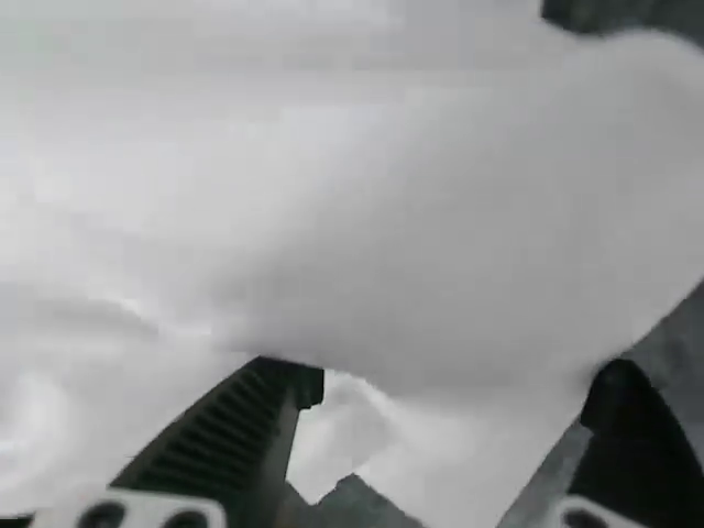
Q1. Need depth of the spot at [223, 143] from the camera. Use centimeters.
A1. About 11.0 centimeters from the camera.

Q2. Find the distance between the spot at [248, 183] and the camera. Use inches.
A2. Roughly 4.6 inches from the viewpoint.

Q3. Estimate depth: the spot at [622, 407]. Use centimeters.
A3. About 9.9 centimeters.

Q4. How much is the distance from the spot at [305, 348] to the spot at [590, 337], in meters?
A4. The distance is about 0.080 meters.

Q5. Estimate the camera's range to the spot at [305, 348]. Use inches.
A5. I'd say 5.8 inches.

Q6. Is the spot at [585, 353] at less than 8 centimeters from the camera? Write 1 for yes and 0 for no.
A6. 0

